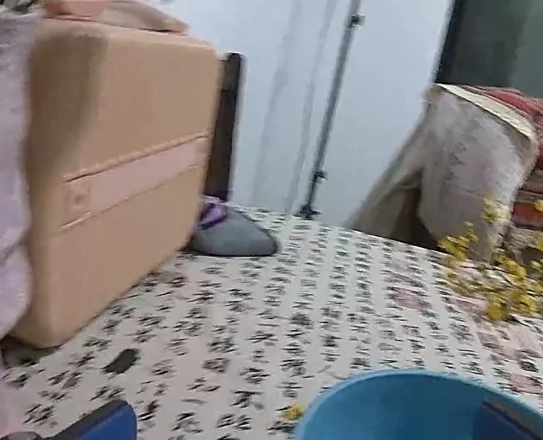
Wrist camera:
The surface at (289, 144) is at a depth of 201.1 cm.
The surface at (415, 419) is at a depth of 23.6 cm.
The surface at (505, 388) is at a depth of 45.1 cm.
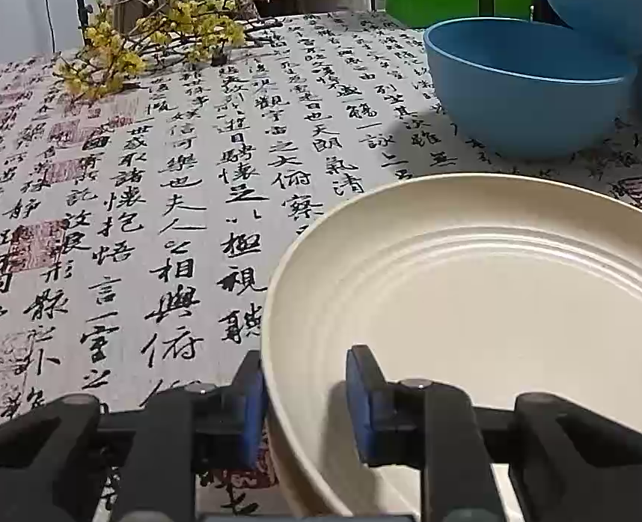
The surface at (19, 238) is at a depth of 31.1 cm.
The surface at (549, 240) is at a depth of 23.8 cm.
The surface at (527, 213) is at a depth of 24.0 cm.
